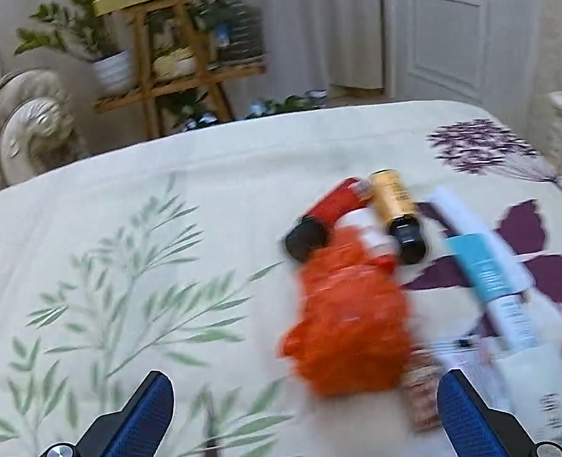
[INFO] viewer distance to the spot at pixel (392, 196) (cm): 23
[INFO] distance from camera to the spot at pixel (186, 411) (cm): 16
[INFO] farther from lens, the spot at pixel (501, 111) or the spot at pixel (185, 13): spot at pixel (501, 111)
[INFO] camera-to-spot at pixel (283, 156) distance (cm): 32
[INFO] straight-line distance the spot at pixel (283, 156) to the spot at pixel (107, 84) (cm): 102
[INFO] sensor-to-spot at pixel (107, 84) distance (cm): 108
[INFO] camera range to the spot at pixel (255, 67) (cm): 113
